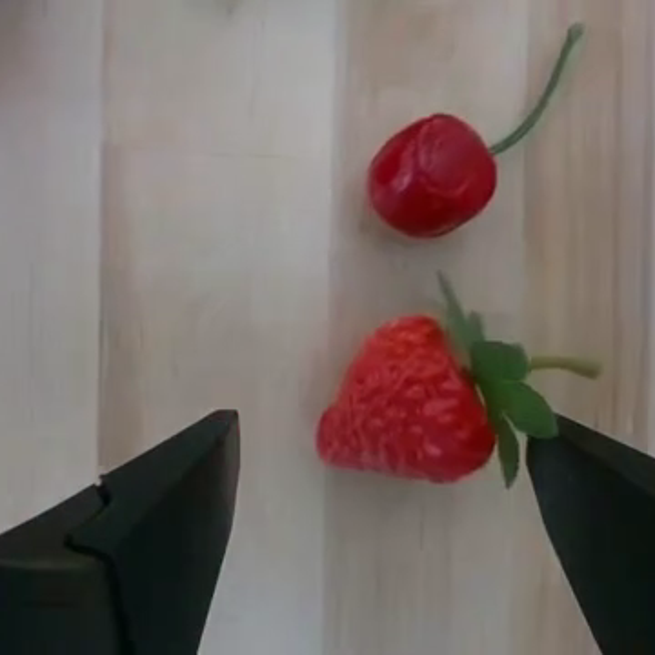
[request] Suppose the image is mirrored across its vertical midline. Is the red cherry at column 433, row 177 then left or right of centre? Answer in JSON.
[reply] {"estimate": "left"}
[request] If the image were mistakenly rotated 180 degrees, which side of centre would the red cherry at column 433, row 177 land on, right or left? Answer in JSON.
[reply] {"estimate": "left"}
